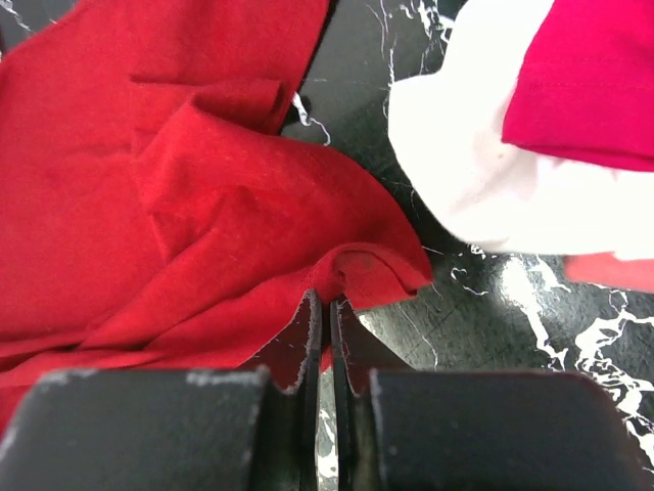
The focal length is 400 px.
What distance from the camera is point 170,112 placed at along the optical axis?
10.86 inches

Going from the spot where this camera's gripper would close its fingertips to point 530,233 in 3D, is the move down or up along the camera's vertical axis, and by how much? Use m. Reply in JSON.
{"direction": "up", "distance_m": 0.024}

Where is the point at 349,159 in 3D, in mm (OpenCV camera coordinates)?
(11, -52, 228)

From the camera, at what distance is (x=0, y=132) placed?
35.2 cm

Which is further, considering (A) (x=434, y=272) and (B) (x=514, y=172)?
(A) (x=434, y=272)

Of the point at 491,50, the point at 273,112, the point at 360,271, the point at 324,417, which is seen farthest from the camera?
the point at 273,112

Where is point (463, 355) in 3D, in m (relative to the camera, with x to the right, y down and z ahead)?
(0.077, 0.061, 0.231)

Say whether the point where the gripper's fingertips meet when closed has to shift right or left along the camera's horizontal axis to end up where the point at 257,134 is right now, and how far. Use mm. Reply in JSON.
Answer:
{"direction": "left", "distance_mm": 41}

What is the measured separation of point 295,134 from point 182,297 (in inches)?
5.55

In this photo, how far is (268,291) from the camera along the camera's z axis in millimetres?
260

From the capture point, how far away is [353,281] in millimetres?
217

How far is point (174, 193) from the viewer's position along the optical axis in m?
0.274

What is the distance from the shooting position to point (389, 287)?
220 mm

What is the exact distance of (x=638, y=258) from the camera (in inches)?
4.02

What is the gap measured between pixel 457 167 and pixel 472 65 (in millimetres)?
33

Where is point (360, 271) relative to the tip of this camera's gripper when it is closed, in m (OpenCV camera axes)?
(0.017, -0.008, 0.066)

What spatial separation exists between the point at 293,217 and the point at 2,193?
302mm

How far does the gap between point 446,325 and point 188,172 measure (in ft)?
0.619

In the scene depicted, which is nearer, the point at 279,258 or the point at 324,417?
the point at 324,417

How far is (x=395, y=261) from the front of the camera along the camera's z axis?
0.688 feet

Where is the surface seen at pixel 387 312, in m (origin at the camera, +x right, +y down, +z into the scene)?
(0.035, 0.038, 0.245)

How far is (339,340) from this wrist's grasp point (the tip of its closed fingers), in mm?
53

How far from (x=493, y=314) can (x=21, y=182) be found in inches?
15.83

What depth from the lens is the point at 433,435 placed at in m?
0.031

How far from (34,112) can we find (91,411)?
40.8 centimetres

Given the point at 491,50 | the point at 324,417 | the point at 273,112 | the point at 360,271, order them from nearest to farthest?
the point at 324,417, the point at 491,50, the point at 360,271, the point at 273,112

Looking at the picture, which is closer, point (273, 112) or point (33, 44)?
point (273, 112)
